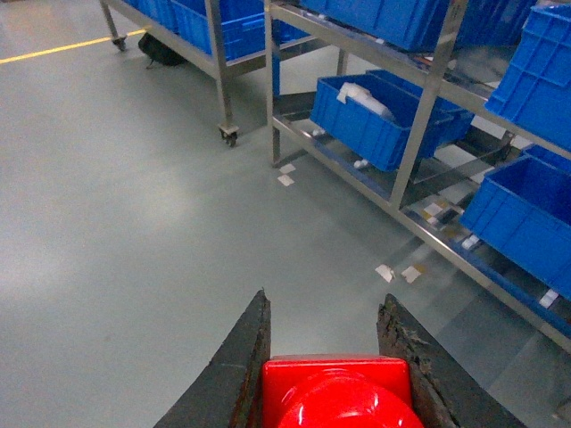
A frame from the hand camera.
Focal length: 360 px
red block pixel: (337, 393)
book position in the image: no book visible
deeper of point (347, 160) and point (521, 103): point (347, 160)
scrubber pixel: not in this picture
